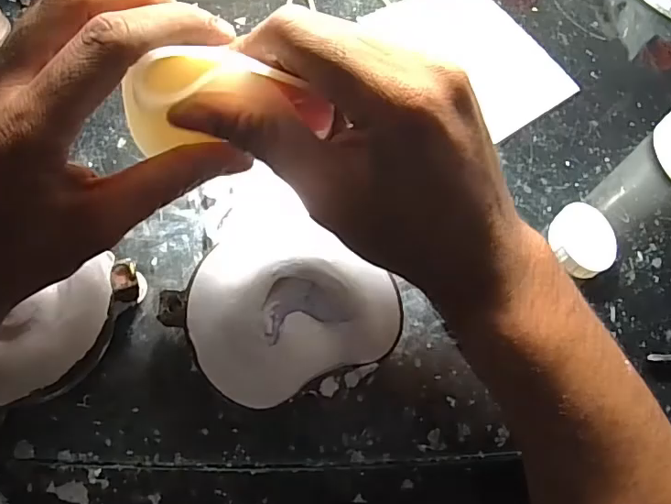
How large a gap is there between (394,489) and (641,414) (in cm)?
13.1

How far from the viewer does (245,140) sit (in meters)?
0.193

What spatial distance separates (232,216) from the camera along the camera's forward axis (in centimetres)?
30.6

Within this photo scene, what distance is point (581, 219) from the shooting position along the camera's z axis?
340 mm

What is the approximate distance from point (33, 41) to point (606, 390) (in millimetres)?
253

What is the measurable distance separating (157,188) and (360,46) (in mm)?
89

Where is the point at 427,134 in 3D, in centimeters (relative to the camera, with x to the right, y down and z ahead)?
(3.1, -3.8, 17.9)

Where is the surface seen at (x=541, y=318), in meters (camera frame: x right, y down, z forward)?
(0.083, 0.023, 0.214)

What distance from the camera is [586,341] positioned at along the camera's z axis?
0.221 metres

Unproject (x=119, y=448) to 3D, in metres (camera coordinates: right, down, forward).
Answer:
(-0.106, 0.098, 0.254)

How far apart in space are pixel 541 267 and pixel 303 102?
11.4 centimetres

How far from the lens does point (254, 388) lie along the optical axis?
25.2 centimetres

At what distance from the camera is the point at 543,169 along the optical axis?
36.9 centimetres

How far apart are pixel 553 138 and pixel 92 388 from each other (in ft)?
1.130

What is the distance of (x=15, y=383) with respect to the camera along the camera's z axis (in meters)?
0.227

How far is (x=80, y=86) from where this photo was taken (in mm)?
148

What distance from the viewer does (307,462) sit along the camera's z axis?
270 millimetres
